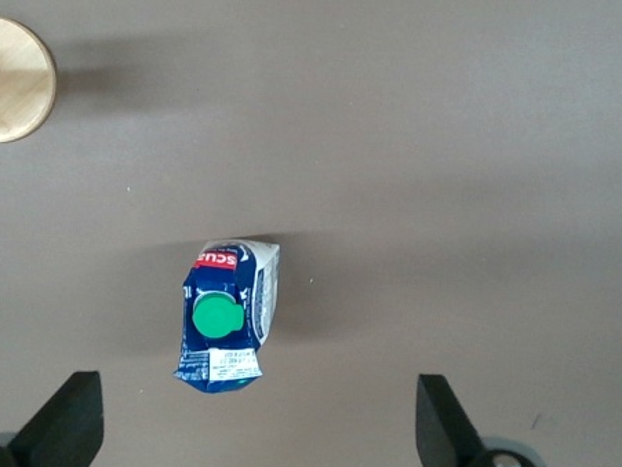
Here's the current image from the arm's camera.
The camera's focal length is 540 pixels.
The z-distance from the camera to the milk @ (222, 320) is 38.1 cm.
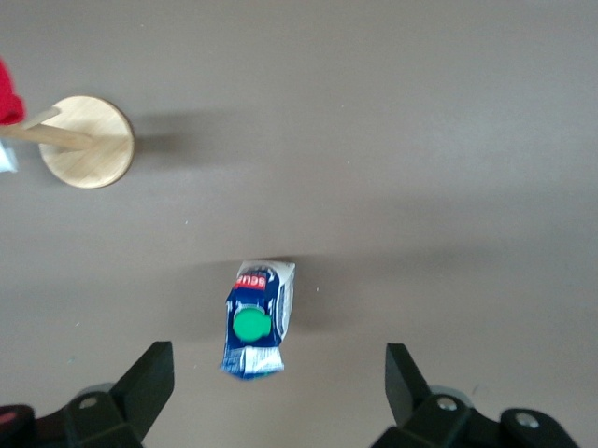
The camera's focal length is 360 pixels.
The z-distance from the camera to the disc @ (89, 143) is 49.1 cm.
